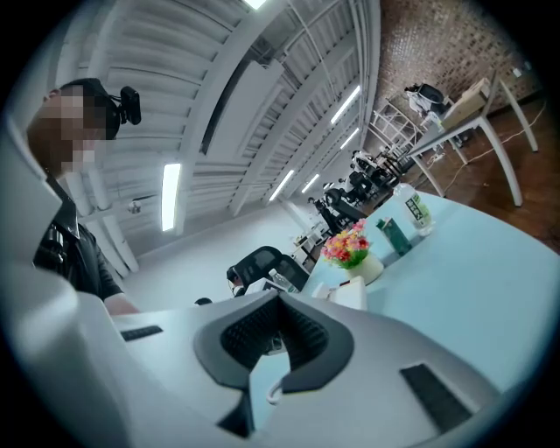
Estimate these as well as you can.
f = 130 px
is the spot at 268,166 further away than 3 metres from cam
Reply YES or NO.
YES.
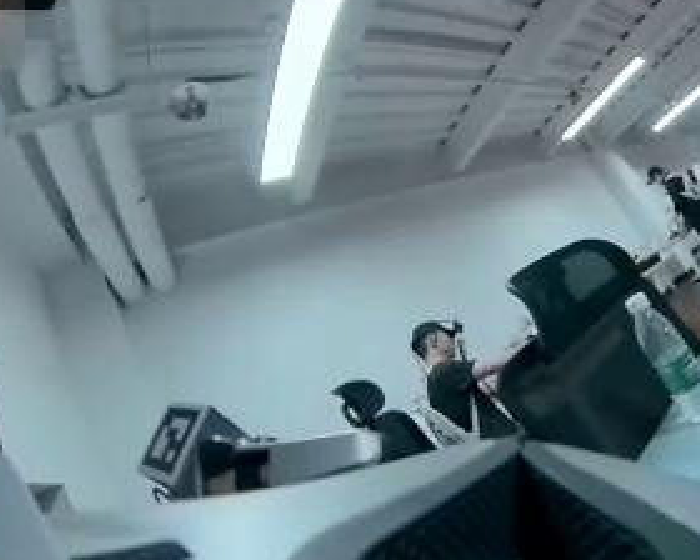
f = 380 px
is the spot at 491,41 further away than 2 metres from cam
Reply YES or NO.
YES.
